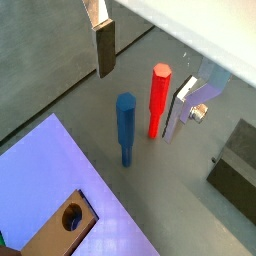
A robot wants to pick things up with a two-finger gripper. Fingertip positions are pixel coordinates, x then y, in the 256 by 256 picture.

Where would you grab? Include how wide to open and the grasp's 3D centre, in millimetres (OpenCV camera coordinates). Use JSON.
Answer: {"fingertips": [[142, 91], [175, 98]], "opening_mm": 45, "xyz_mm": [47, -36, 216]}

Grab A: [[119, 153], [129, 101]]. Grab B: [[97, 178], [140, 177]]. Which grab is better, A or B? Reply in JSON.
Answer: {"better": "A", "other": "misses"}

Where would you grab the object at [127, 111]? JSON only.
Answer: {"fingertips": [[108, 125], [144, 124]]}

